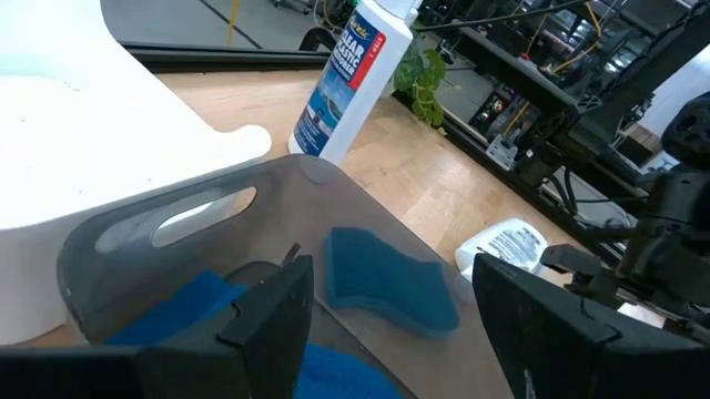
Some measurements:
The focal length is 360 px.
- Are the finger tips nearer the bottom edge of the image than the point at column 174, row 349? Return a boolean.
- false
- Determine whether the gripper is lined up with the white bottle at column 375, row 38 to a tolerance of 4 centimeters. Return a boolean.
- false
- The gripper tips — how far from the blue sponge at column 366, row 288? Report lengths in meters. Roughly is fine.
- 0.14 meters
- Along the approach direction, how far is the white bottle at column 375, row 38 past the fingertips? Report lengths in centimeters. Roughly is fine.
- 19 centimeters
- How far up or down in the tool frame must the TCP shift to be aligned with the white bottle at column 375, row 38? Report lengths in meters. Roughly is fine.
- up 0.08 meters
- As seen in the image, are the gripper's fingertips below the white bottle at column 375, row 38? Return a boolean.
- true
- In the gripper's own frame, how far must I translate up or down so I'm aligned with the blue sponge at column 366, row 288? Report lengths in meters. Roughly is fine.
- down 0.08 meters
